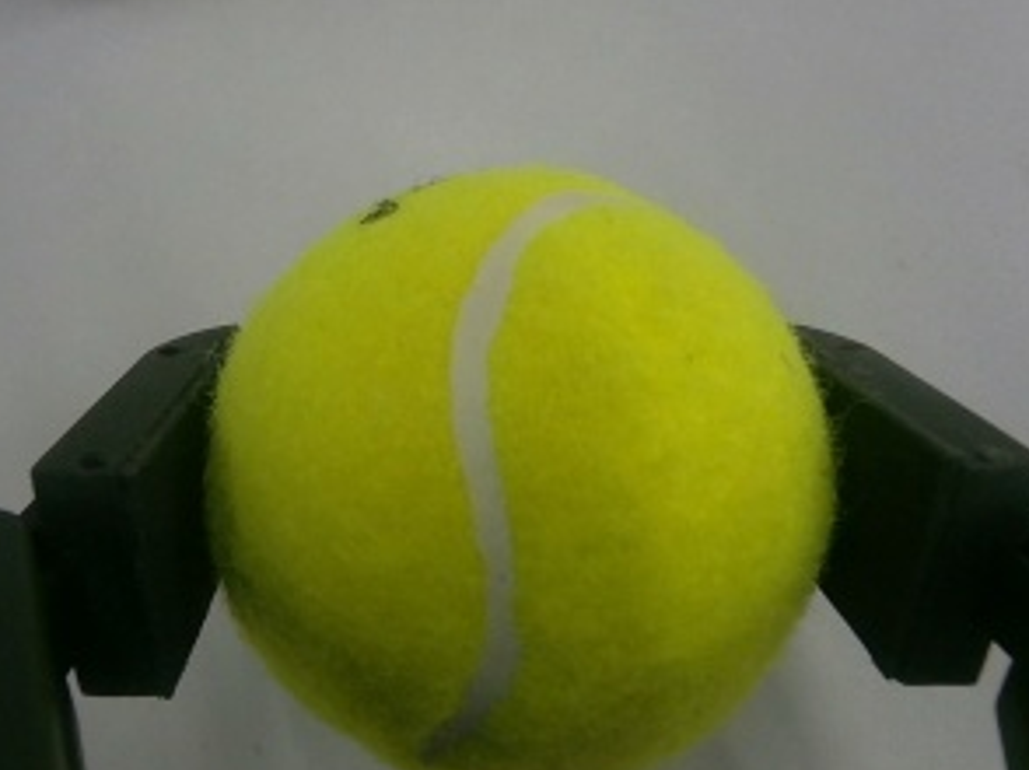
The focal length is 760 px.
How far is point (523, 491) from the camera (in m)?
0.064
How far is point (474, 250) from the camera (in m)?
0.070
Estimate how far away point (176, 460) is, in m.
0.078
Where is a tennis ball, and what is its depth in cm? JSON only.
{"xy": [523, 488], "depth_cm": 6.4}
